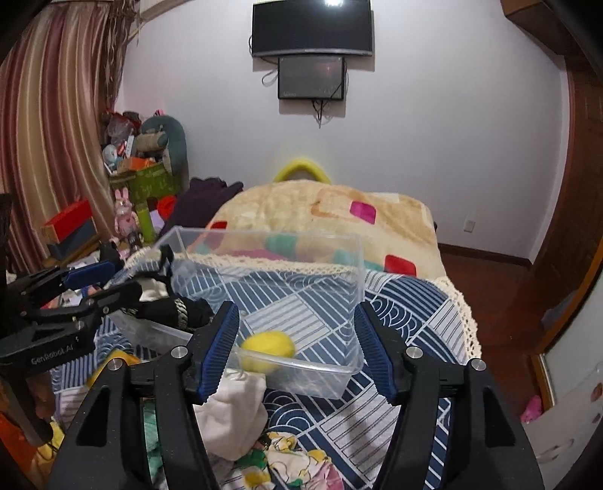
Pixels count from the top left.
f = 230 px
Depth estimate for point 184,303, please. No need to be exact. 18 centimetres
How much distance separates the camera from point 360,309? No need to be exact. 10 centimetres
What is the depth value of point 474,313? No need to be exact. 104 centimetres
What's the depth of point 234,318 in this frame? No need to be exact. 11 centimetres
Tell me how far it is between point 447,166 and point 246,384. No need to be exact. 161 centimetres
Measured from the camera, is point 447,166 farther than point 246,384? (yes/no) yes
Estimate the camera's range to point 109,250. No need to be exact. 63 centimetres
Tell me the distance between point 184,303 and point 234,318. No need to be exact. 10 centimetres
